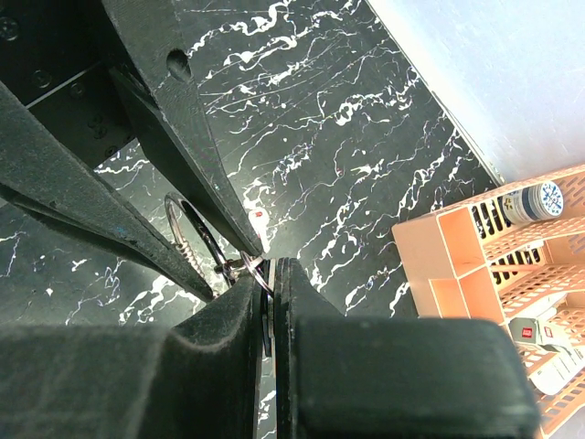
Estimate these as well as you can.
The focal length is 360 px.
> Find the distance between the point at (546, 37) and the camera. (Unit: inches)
Approximately 19.2 in.
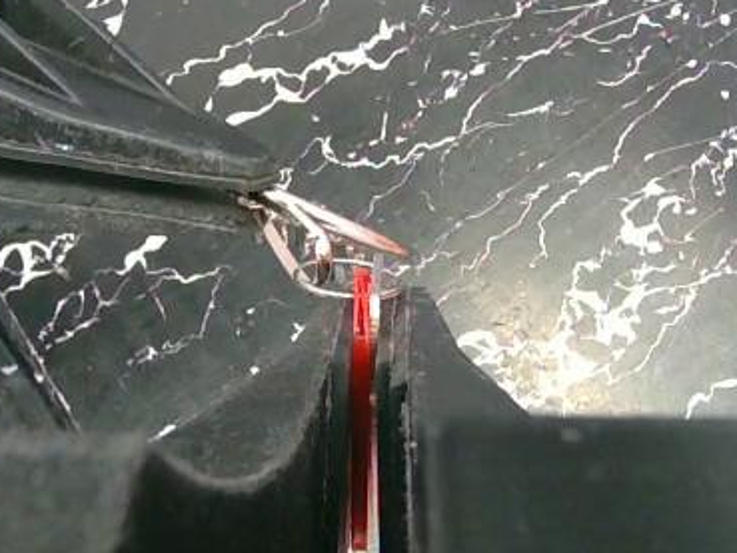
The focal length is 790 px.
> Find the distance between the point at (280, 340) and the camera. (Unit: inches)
Approximately 17.6 in.
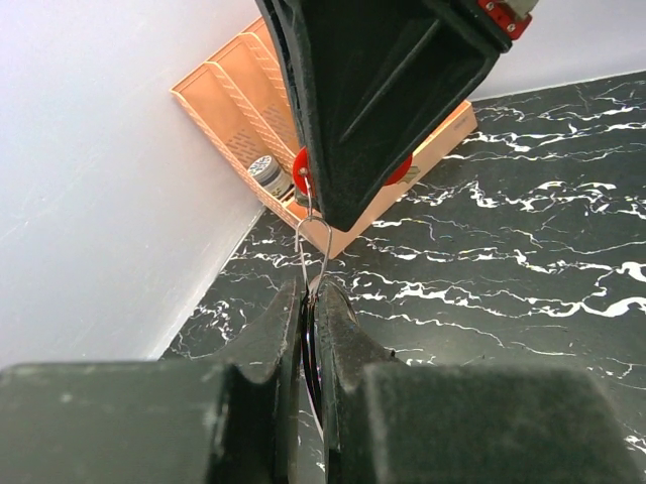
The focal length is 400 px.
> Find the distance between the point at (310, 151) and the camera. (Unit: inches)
Approximately 5.3 in.
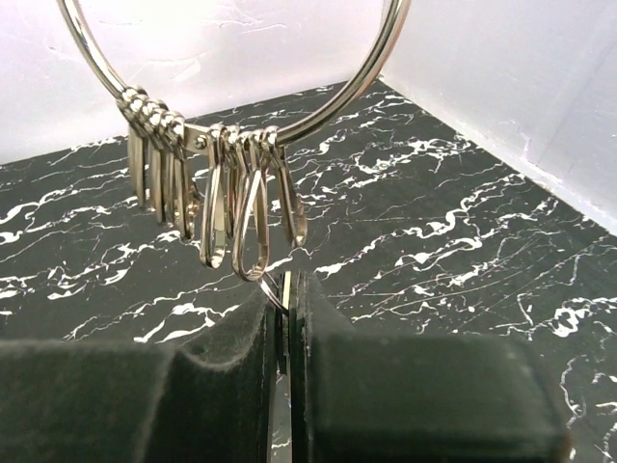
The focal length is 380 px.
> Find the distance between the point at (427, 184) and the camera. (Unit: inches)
Approximately 21.3 in.
